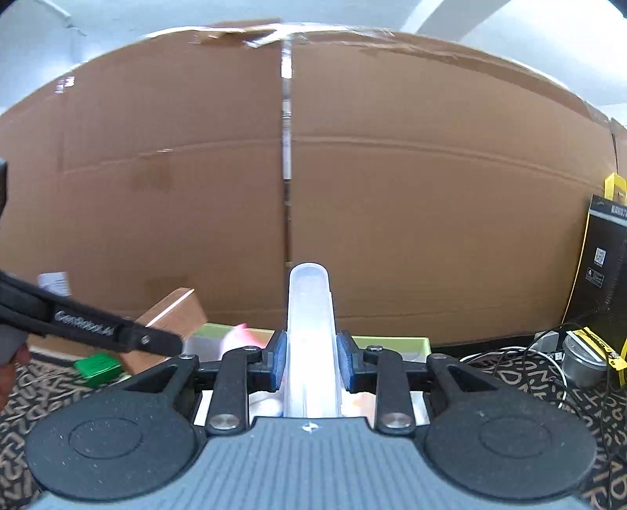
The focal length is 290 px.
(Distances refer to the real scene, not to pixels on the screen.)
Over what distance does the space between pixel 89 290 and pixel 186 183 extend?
0.244 metres

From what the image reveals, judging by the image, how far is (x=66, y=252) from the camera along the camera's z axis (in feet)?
1.120

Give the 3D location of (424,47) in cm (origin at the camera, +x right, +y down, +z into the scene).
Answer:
(14.4, -26.3, 27.1)

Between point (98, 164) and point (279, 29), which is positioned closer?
point (279, 29)

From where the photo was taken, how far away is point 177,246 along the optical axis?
1.154ft

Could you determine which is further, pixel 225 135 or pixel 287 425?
pixel 225 135

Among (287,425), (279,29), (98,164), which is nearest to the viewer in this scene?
(287,425)

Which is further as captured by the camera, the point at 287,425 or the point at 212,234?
the point at 212,234

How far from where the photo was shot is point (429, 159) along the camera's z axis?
30.9cm

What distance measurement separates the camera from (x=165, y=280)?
1.189ft

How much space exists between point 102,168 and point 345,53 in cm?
35.4

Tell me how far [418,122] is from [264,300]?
29.6 centimetres

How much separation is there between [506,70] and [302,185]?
33.6cm

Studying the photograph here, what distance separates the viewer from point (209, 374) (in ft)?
0.255

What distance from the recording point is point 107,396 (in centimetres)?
5.1

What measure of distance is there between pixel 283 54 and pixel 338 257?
26.0 centimetres

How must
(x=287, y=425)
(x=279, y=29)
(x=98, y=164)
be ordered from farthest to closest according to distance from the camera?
(x=98, y=164), (x=279, y=29), (x=287, y=425)

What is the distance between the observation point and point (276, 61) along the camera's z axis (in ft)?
0.943

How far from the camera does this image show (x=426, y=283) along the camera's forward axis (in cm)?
34.6

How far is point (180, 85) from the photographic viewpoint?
0.292m

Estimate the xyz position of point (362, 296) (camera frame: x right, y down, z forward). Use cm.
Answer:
(6.7, 4.9, 35.7)

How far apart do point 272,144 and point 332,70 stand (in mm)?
116

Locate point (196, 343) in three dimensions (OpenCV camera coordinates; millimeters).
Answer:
(-139, 106, 326)
